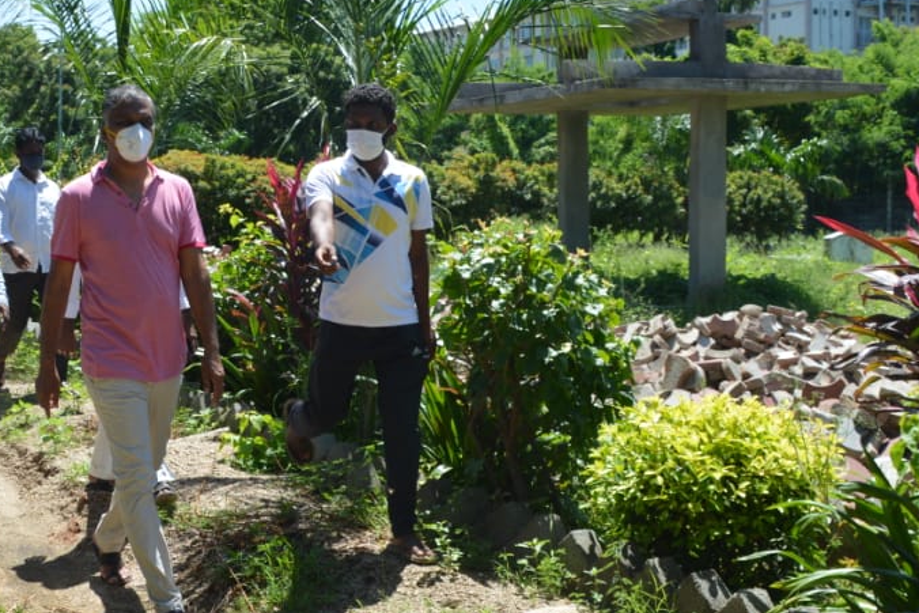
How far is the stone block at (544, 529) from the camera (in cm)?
566.4
